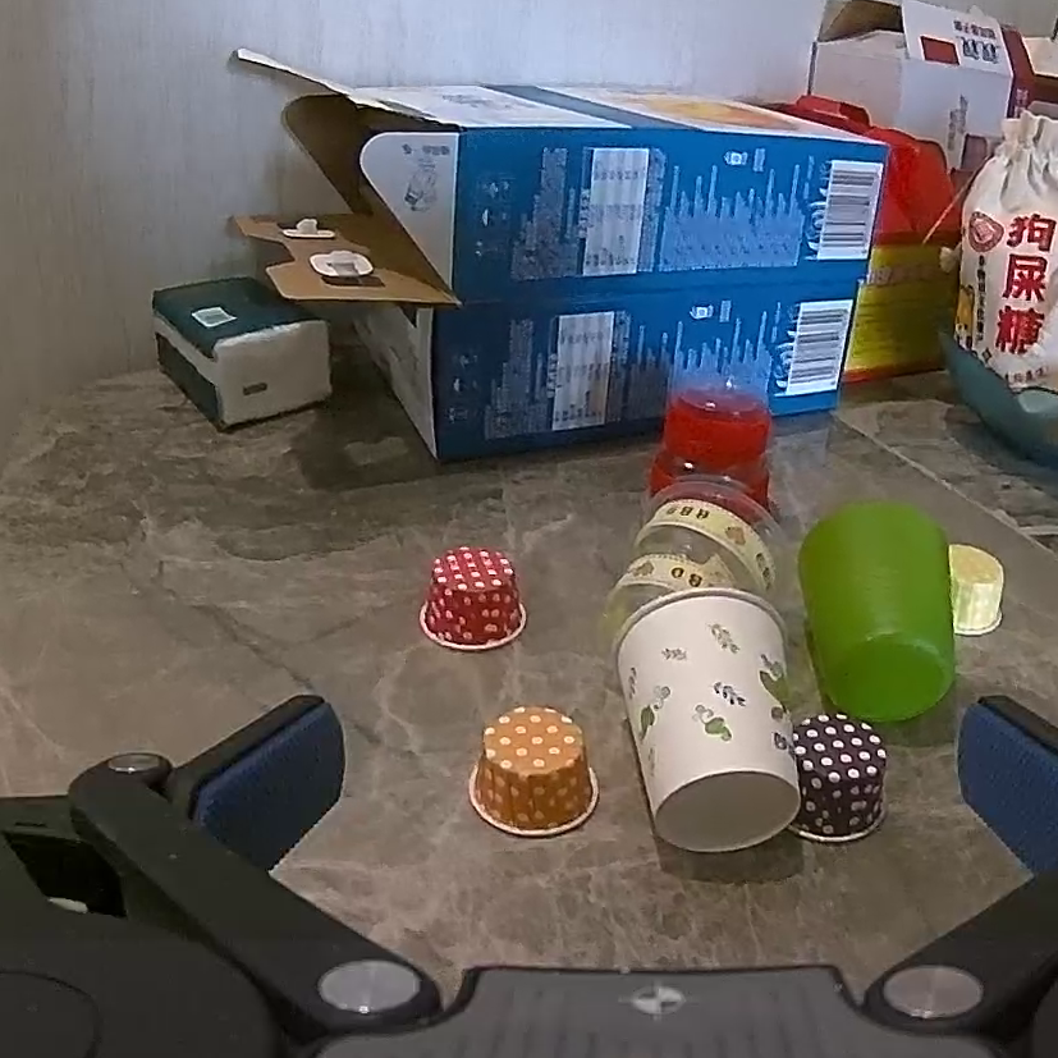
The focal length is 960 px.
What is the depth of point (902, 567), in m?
0.408
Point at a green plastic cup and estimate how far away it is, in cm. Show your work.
Pixel: (873, 563)
Endpoints: (808, 617), (951, 606)
Apparent size = sqrt((951 - 808)**2 + (617 - 606)**2) = 143 px
True size ~ 6.3 cm
Distance from the camera = focal length * true size / apparent size = 960 * 6.3 / 143 = 42.3 cm
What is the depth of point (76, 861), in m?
0.078
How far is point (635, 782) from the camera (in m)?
0.363
